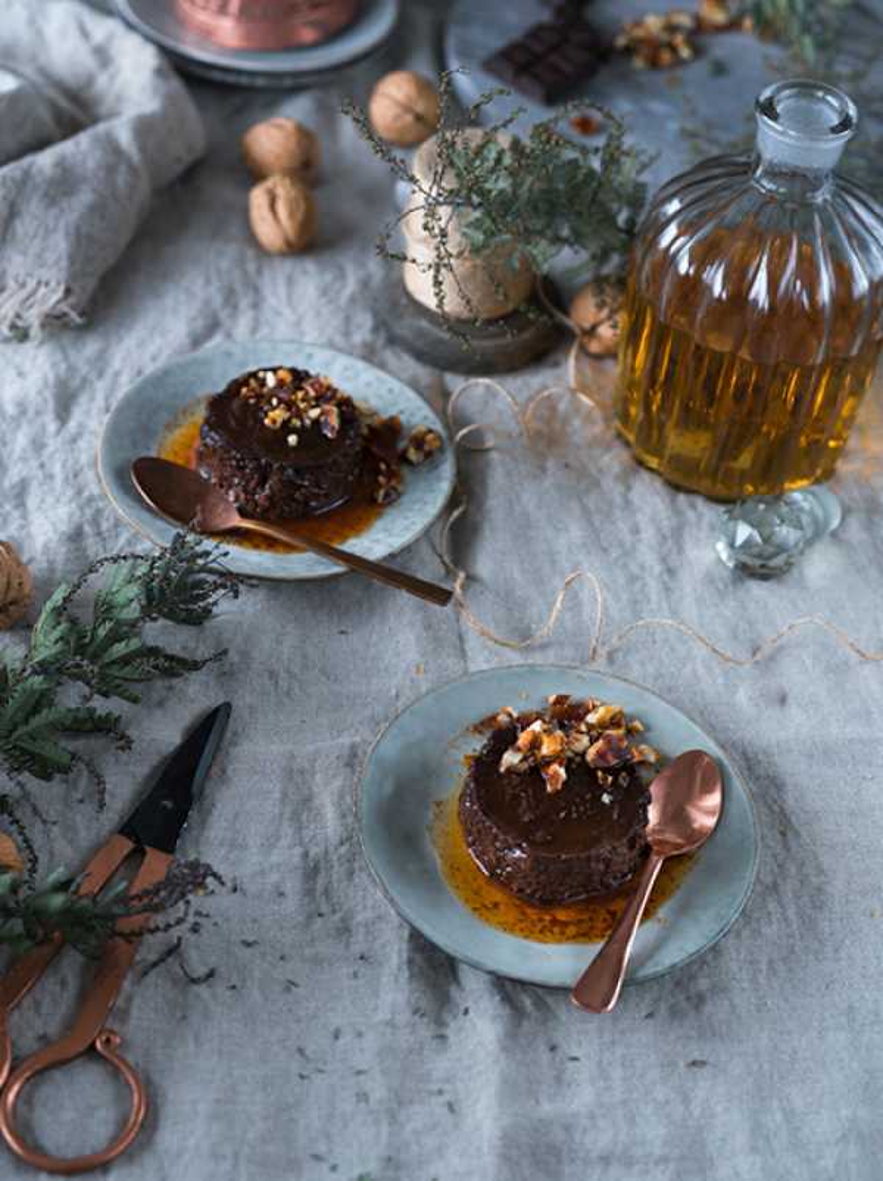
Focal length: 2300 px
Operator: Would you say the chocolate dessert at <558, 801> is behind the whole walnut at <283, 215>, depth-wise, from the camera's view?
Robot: no
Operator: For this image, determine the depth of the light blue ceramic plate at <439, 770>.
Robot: 91.0 cm
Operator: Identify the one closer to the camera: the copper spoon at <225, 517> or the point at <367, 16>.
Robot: the copper spoon at <225, 517>
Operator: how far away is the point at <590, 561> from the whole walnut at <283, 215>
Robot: 27.4 cm
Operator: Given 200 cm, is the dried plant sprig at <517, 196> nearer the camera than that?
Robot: yes
